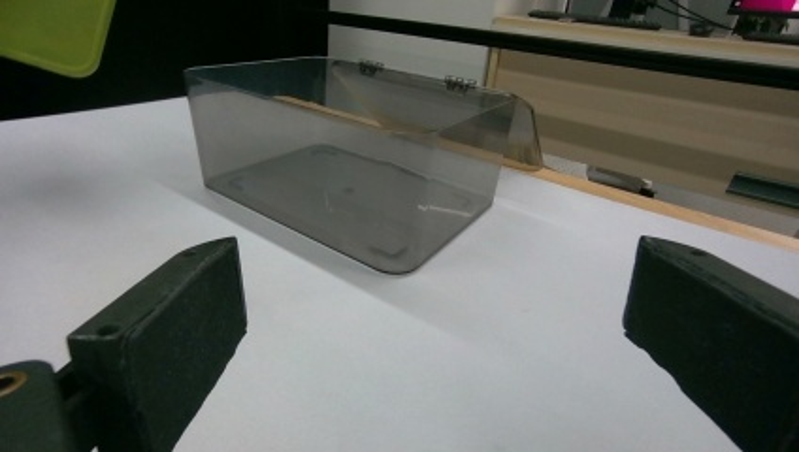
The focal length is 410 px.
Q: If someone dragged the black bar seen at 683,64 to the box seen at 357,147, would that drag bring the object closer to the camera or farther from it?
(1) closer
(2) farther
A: 1
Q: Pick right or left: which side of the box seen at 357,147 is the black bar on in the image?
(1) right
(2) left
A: 1
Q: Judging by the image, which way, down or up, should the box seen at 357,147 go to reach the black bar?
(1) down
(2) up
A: 2
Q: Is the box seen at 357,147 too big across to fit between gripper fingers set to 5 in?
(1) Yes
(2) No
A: 1
